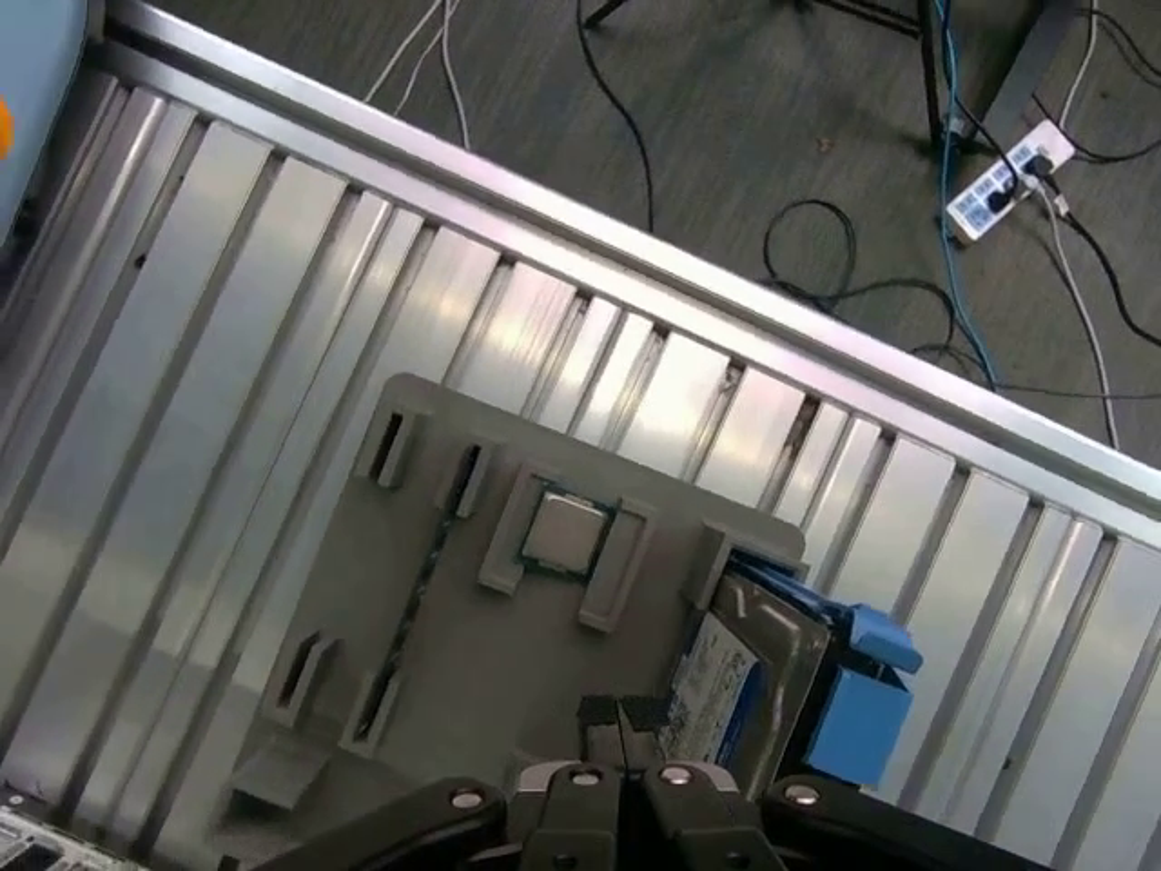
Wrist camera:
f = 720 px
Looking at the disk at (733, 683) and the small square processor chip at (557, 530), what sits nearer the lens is the disk.
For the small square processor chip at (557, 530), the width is 3.3 centimeters.
